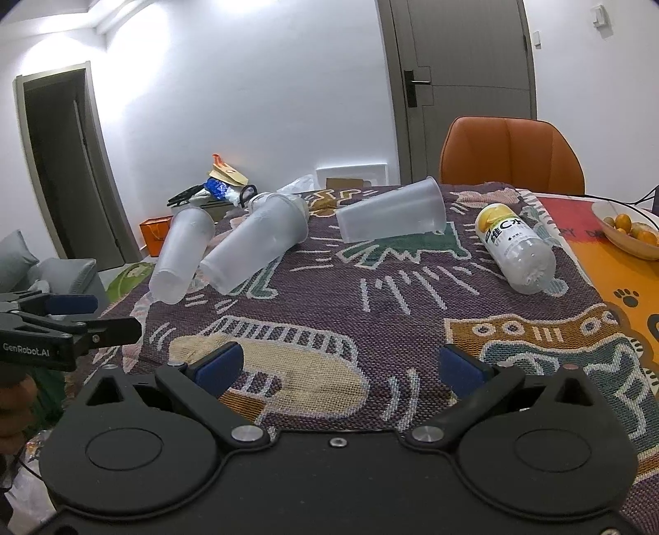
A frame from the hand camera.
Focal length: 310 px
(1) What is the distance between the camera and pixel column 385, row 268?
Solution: ~15.0 inches
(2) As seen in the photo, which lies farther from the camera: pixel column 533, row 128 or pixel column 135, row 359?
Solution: pixel column 533, row 128
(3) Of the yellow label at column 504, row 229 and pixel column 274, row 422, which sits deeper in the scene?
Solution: the yellow label at column 504, row 229
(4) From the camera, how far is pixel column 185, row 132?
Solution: ~75.8 inches
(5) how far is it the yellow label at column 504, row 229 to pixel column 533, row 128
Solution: ~28.0 inches
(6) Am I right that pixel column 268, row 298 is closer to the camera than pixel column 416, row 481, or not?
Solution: nope
